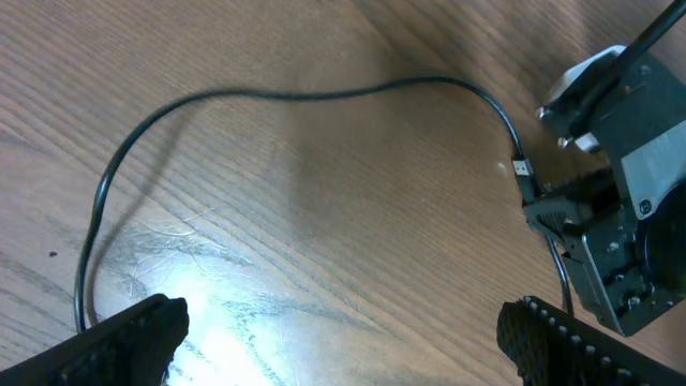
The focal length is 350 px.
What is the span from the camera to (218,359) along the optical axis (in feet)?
0.77

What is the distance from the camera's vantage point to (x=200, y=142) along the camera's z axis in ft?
0.76

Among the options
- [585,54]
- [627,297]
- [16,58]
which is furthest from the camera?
[585,54]

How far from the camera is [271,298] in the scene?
240 millimetres

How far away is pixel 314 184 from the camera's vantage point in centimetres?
24.4

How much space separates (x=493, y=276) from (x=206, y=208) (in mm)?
216

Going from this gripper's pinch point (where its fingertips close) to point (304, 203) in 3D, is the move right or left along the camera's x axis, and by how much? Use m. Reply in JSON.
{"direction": "left", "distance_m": 0.027}

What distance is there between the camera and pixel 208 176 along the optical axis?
0.23 m

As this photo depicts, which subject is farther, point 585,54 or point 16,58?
point 585,54

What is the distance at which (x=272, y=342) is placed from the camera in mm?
240

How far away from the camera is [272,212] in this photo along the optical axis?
9.43 inches

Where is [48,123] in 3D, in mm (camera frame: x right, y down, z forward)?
(-187, -44, 217)

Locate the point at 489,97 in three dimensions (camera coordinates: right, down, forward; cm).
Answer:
(11.0, -7.4, 26.5)

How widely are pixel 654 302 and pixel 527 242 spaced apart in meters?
0.10

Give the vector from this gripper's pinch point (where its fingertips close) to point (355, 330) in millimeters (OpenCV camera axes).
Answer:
(8, 64, 154)

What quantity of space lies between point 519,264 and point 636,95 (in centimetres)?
14.9

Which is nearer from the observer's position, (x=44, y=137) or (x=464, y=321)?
(x=44, y=137)

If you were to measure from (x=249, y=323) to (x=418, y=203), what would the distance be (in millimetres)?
146

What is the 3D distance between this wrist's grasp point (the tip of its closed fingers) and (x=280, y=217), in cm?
15.3

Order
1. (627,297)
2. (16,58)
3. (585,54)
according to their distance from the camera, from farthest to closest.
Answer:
(585,54) → (16,58) → (627,297)

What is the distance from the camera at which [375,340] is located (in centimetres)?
25.1

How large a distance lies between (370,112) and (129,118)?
0.16 m

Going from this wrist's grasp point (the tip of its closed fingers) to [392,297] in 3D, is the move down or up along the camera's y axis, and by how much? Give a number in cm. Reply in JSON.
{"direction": "down", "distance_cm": 4.2}

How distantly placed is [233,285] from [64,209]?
0.12m

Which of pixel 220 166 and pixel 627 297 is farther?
pixel 220 166

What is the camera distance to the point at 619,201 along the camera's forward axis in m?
0.18

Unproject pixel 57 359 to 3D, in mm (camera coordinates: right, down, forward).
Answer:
(-50, 29, 60)
